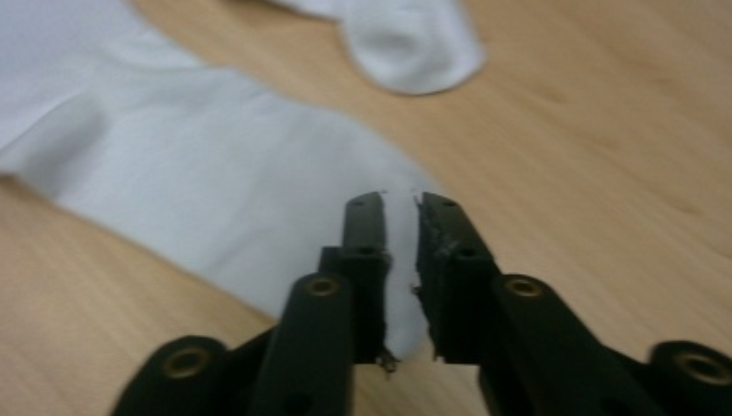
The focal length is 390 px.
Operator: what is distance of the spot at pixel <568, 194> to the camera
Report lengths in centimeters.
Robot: 18 centimeters
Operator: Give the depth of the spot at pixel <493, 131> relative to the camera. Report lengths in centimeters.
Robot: 18 centimeters
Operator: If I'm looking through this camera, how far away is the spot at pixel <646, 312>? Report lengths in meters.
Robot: 0.17 meters
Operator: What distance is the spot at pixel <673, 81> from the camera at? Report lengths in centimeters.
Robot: 22 centimeters
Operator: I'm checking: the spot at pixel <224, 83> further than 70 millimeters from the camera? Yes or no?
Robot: yes
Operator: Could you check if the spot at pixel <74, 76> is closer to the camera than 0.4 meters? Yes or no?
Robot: yes
